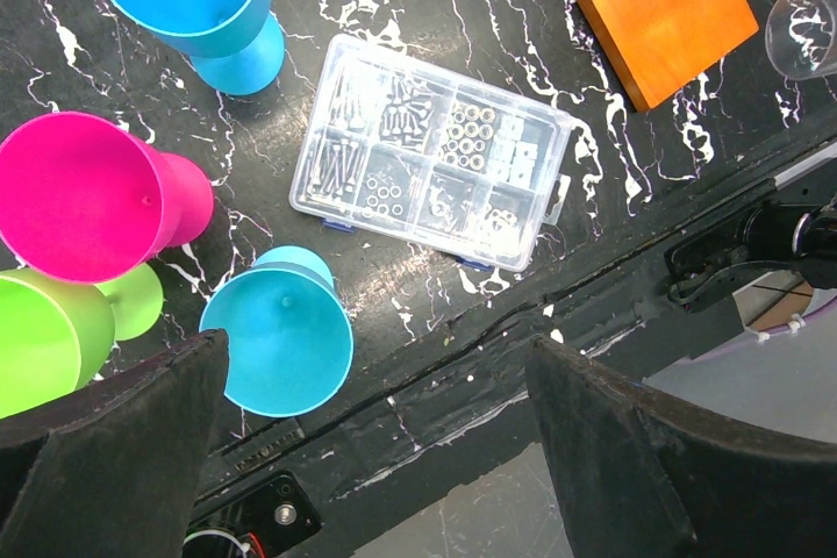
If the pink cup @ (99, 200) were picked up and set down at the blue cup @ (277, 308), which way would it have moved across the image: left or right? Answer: Right
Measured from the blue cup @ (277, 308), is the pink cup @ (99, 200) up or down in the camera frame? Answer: Up
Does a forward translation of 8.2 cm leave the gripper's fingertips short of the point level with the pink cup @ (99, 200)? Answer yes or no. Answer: Yes
